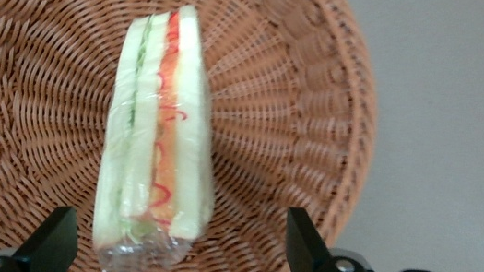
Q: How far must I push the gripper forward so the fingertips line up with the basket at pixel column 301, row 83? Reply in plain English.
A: Roughly 4.1 inches.
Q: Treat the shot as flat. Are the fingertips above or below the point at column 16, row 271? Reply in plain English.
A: In the shot, the fingertips are above the point at column 16, row 271.
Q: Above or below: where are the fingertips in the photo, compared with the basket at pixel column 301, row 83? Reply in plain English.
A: In the photo, the fingertips are below the basket at pixel column 301, row 83.
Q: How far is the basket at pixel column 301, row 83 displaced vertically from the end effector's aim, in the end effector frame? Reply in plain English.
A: 1.8 inches up in the wrist view.
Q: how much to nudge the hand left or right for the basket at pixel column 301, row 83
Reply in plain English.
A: It comes to 3.1 inches to the right.
